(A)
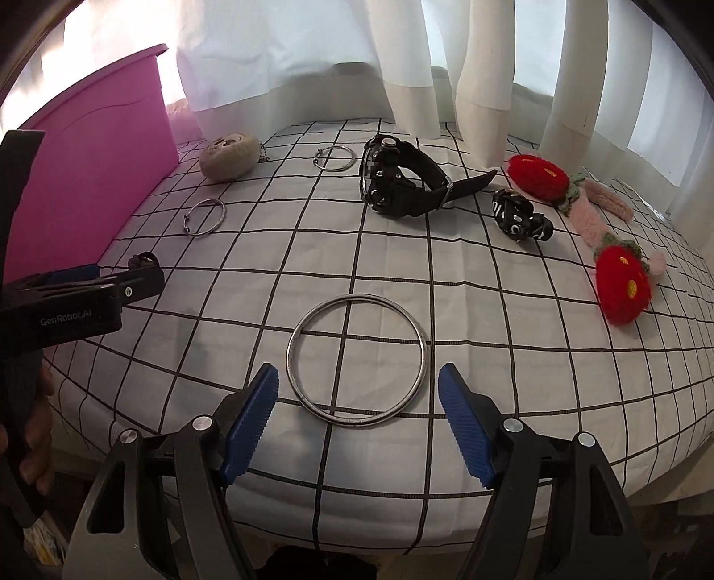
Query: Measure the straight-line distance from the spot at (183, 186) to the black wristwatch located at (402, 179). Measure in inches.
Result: 10.1in.
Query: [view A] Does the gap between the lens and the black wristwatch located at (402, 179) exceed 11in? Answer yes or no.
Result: No.
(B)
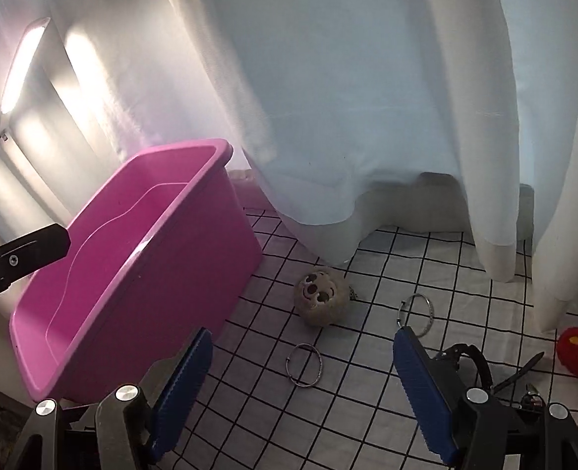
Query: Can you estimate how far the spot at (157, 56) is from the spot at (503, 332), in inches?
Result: 22.3in.
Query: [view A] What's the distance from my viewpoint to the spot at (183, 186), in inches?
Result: 9.9in.
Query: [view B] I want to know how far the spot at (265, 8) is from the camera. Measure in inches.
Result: 8.2in.
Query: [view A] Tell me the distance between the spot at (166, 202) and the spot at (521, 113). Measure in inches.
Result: 19.0in.
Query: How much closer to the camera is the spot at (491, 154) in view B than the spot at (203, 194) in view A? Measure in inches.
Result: 1.2in.
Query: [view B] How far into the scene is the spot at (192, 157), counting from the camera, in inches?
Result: 15.3in.
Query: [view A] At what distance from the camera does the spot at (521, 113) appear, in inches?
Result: 10.7in.
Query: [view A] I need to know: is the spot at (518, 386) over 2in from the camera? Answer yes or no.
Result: Yes.
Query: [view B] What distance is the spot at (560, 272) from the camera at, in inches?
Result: 7.4in.
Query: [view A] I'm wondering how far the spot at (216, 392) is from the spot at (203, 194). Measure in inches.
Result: 8.3in.
